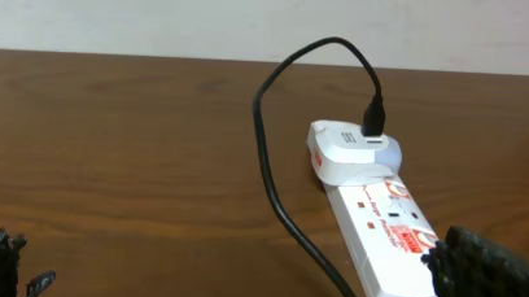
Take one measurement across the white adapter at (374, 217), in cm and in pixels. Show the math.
Real span: about 6.7 cm
Edge pixels: (341, 231), (414, 201)
Apparent span = sqrt((414 - 341)^2 + (231 - 201)^2) = 79 px
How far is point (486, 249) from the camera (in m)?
0.078
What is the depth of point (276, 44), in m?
0.624
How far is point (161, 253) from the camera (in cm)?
31.3
